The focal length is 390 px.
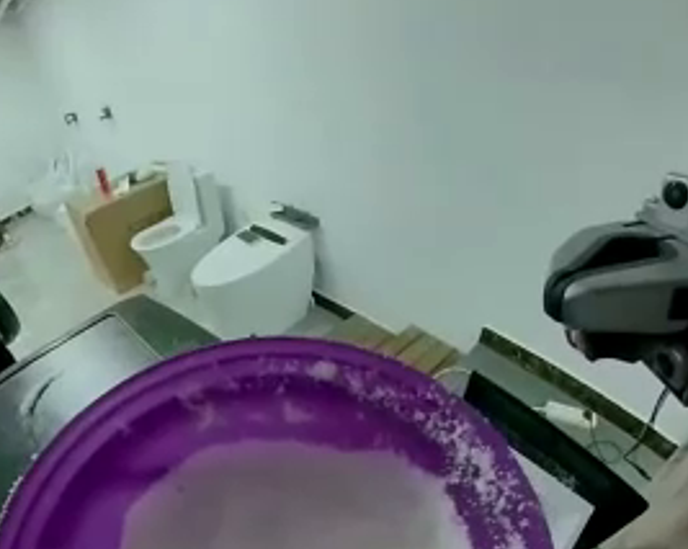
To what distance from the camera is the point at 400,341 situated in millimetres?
1749

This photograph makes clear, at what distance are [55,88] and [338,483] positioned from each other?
5.307 metres

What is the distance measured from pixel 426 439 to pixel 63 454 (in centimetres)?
13.2

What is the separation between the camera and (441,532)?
0.124 m

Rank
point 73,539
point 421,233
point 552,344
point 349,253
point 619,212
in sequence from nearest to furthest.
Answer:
point 73,539 → point 619,212 → point 552,344 → point 421,233 → point 349,253

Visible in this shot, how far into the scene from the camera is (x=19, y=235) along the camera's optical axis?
147.08 inches

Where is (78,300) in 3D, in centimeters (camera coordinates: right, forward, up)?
(-193.6, 253.0, -7.3)

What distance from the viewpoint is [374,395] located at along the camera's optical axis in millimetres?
141

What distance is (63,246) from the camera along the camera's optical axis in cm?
329.5

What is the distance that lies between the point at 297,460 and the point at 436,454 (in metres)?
0.059

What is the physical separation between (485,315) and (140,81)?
273.9 centimetres

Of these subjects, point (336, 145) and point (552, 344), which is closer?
point (552, 344)

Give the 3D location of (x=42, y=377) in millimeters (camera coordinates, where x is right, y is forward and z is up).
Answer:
(-336, 349, -92)

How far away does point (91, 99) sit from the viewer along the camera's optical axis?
128.18 inches

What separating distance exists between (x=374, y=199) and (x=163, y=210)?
1.635 metres

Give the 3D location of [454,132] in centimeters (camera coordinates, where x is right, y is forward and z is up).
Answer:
(38.5, 142.4, 50.5)

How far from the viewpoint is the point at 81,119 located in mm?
3610

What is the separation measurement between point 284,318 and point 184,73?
1623 mm

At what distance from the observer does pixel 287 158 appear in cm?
204.0

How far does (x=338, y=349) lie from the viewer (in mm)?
141

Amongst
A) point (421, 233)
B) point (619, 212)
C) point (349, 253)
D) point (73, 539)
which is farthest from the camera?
point (349, 253)

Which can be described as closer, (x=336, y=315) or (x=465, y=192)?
(x=465, y=192)

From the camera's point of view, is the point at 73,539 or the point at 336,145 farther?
the point at 336,145
